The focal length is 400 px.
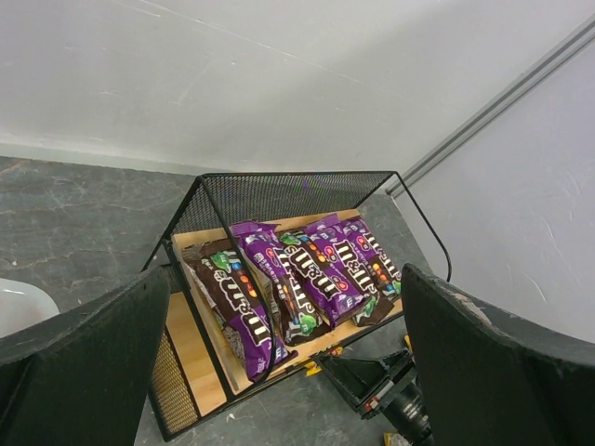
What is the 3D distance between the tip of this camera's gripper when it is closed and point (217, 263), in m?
0.208

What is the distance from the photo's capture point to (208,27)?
0.485 meters

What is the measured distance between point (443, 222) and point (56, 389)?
3.153 feet

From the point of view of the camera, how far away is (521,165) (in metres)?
0.826

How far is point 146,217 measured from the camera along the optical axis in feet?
1.836

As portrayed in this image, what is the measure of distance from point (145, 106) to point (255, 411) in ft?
1.408

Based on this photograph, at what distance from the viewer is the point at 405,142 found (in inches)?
34.92

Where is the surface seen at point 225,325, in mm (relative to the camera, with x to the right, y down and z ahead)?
(-60, 85, 331)

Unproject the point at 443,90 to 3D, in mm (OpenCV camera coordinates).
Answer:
(278, -252, 768)

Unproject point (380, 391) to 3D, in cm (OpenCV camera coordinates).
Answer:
(10.2, 20.8, 49.5)

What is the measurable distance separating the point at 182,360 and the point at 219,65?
15.01 inches

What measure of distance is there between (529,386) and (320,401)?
53.5 centimetres

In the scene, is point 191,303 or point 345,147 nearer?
point 191,303

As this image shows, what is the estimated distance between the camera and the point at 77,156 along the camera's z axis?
21.68 inches

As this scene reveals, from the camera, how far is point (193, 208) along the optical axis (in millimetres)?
349

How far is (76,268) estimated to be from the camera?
0.464 metres

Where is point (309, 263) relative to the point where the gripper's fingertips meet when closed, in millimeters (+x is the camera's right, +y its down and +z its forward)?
(17, 23, 269)

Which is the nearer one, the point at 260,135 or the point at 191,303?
the point at 191,303

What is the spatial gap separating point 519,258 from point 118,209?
29.83 inches

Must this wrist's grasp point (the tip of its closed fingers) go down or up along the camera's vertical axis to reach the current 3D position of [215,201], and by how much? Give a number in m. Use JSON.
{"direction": "up", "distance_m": 0.036}

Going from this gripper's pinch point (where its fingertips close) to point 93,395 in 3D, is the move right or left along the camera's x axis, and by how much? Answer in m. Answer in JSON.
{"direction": "left", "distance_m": 0.040}

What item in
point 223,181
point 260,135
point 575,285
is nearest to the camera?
point 223,181

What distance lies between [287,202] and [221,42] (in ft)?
0.789

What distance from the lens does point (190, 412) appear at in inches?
17.08

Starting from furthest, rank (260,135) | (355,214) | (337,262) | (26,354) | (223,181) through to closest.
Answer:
(260,135) > (355,214) > (337,262) > (223,181) > (26,354)

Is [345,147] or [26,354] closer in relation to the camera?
[26,354]

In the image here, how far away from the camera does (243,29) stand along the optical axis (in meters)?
0.503
